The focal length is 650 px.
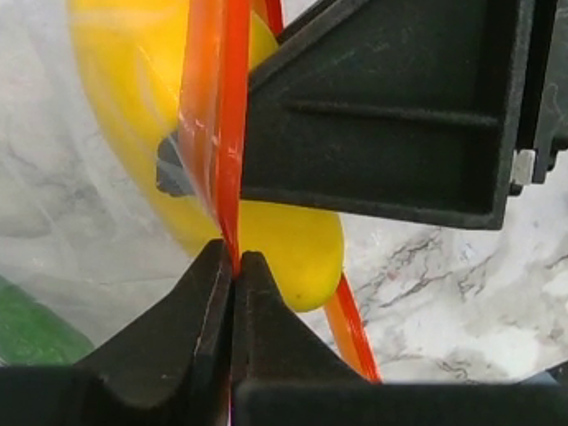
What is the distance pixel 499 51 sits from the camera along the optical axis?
0.143m

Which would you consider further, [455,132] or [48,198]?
[48,198]

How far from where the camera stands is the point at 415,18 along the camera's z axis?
0.478 feet

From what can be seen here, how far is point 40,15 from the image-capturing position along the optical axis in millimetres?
292

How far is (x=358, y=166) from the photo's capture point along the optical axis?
156 mm

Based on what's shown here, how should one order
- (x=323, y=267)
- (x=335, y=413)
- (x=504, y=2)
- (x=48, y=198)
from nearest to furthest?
(x=335, y=413) < (x=504, y=2) < (x=323, y=267) < (x=48, y=198)

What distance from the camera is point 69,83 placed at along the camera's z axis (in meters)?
0.298

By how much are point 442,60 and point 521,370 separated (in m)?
0.297

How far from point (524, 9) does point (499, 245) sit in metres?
0.266

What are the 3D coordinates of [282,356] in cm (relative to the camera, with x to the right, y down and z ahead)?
(0.0, 1.8, 8.4)

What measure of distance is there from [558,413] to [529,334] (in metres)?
0.390

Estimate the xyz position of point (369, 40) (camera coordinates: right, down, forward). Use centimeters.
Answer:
(2.0, -4.0, 14.8)

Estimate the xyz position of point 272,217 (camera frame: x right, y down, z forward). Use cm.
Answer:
(-0.3, 0.1, 17.6)

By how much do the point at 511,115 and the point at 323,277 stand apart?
0.243 ft

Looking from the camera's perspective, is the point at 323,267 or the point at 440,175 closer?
the point at 440,175

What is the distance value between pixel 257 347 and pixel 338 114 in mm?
78

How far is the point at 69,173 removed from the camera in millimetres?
301

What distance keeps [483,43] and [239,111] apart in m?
0.058

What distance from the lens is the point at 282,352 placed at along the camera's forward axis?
0.282 ft

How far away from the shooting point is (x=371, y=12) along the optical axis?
0.480 ft

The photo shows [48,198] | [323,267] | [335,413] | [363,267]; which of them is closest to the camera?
[335,413]

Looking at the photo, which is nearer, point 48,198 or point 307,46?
point 307,46

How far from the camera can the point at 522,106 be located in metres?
0.156
